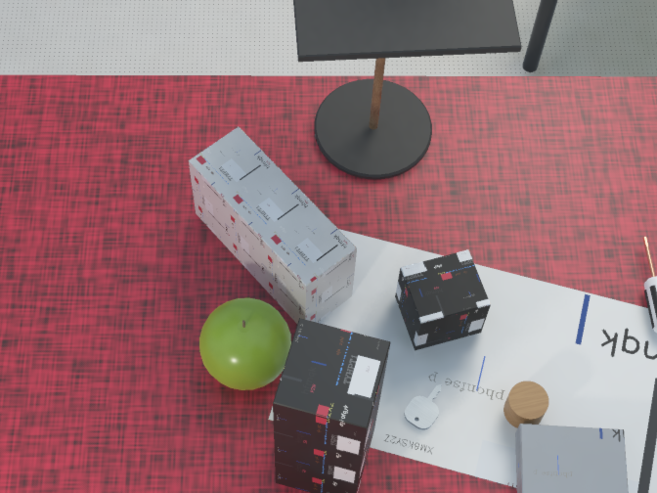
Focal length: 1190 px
Q: What's the distance from my viewpoint to the box @ 442,299 in m? Digits only.
A: 1.049
Q: Which is further into the scene, point 299,172 or point 543,492?
A: point 299,172
Q: what is distance of point 288,482 to the camera
Give it in m. Digits only.
A: 1.018
Q: what is distance of the key @ 422,410 to the camera
Give it in m. Digits only.
A: 1.062
Q: Please tell me the depth of point 332,70 as seen from the camera. Give it in m. Digits only.
A: 2.178
Q: Work out how far point 322,245 is from the camera's viewpoint. Give it in m. Digits only.
A: 1.031
Q: What's the camera depth reading for point 379,436 in m? Digits only.
A: 1.053
